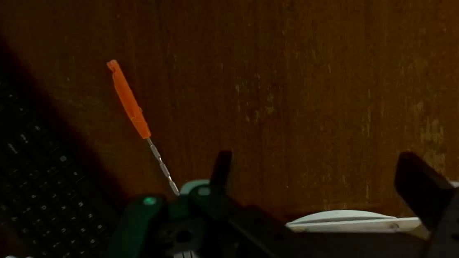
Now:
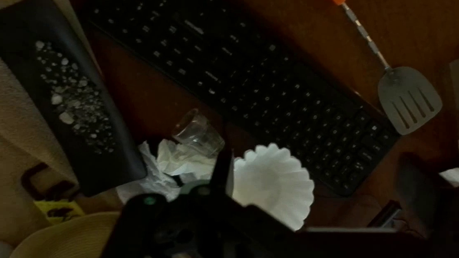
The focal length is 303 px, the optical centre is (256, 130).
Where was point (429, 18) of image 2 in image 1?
[236, 177]
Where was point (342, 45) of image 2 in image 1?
[144, 176]
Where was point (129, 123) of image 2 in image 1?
out of view
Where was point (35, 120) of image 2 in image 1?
out of view
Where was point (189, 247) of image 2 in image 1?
on the gripper
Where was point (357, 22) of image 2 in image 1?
[160, 159]
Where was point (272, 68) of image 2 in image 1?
[58, 179]
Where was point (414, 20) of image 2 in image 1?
hidden
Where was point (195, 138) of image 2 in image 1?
out of view
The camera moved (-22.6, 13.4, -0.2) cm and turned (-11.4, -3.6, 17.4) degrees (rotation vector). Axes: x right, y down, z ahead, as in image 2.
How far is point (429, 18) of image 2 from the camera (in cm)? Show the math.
In image 1: (236, 177)
Lens distortion: small
With the camera's turn undone = (236, 177) rotated by (11.4, 3.6, -17.4) degrees = (261, 118)
Shift in x = 261 − 429 = -168 px
Pixels from centre = 261 − 256 = 5 px
Depth = (focal length × move right − pixels from centre × move ahead) / shift = (303 × (-22.6) − 5 × (-0.2)) / (-168) = (-6847.8 − (-1)) / (-168) = -6846.8 / (-168) = 40.8 cm
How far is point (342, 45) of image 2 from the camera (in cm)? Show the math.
In image 1: (144, 176)
Lens distortion: small
With the camera's turn undone = (144, 176) rotated by (11.4, 3.6, -17.4) degrees = (176, 143)
Shift in x = 176 − 342 = -166 px
Pixels from centre = 176 − 256 = -80 px
Depth = (focal length × move right − pixels from centre × move ahead) / shift = (303 × (-22.6) − (-80) × (-0.2)) / (-166) = (-6847.8 − 16) / (-166) = -6863.8 / (-166) = 41.3 cm
